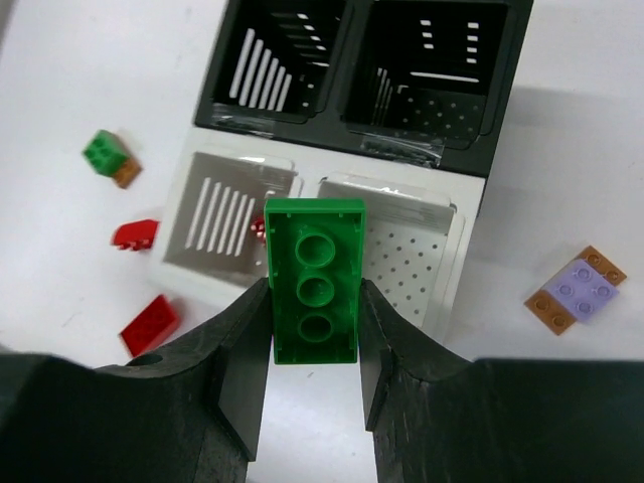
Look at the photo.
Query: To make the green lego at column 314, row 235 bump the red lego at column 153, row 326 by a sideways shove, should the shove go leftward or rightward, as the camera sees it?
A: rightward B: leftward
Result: B: leftward
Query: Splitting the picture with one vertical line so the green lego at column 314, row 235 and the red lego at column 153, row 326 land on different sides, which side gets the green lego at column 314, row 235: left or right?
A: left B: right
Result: B: right
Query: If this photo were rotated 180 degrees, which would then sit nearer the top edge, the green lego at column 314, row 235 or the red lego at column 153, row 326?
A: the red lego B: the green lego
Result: A: the red lego
